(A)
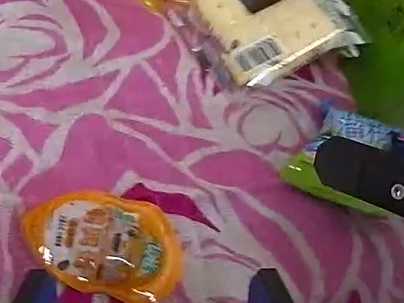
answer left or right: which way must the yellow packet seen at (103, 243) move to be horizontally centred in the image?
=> right
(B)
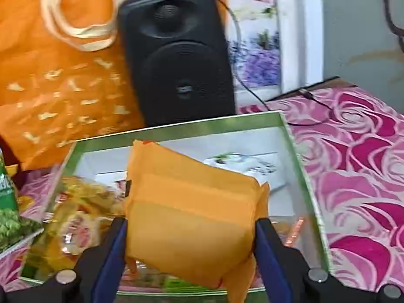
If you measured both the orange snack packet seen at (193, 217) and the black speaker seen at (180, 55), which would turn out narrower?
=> orange snack packet
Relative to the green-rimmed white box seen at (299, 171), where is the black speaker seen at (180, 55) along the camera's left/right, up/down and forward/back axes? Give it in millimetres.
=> left 117 / up 129 / forward 45
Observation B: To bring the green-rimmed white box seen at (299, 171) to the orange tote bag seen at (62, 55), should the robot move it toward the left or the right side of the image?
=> left
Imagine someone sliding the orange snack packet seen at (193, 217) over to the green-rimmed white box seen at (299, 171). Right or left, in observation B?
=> right
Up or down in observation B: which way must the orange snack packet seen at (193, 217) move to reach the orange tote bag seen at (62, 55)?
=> up
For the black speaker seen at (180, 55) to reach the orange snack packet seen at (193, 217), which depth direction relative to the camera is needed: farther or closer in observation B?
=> closer
